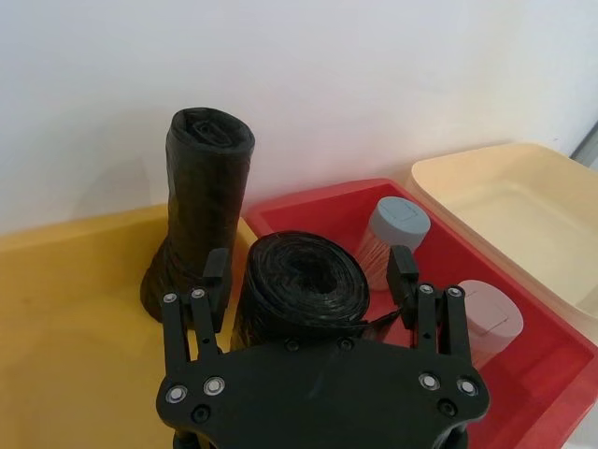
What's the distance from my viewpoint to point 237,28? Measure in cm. 22.3 cm
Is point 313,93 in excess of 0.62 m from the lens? no
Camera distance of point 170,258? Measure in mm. 245 mm
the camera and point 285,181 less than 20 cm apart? no
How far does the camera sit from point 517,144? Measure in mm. 614 mm
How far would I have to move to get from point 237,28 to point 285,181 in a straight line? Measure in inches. 5.5 in
